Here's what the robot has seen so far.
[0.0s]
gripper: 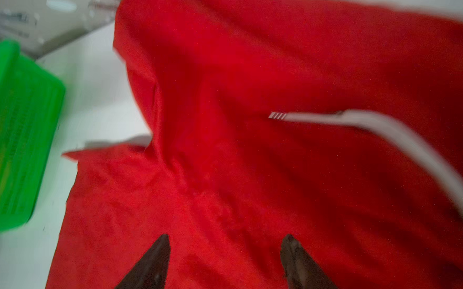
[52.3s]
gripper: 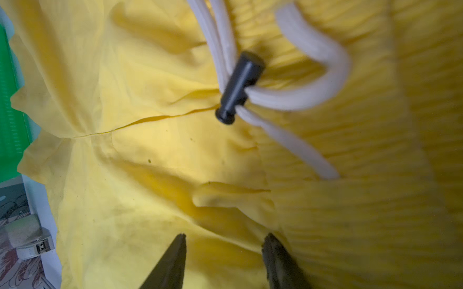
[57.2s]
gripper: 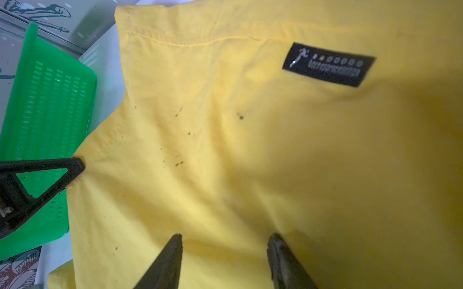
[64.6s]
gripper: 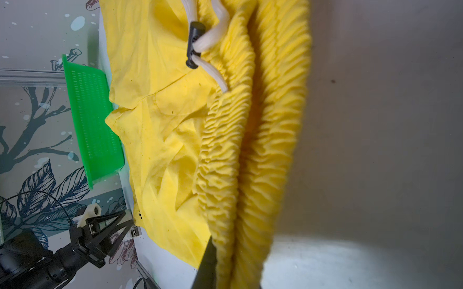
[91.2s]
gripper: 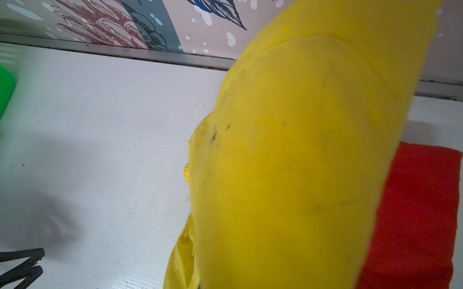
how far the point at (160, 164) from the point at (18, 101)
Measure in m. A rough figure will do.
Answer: 0.39
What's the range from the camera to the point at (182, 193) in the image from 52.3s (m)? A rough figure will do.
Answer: 0.12
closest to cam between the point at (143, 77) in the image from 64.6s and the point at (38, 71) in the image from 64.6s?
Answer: point at (143, 77) in the image from 64.6s
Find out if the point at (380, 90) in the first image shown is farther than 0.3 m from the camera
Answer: no
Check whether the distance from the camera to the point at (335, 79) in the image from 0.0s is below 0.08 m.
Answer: no
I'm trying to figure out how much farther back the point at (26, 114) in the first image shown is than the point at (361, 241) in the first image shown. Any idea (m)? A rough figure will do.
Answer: 0.19
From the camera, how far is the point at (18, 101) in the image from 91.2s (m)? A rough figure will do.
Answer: 0.39
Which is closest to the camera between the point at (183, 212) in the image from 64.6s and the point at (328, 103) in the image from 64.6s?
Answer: point at (328, 103) in the image from 64.6s
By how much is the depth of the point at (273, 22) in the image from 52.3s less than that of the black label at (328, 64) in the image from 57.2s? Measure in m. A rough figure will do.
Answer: 0.03
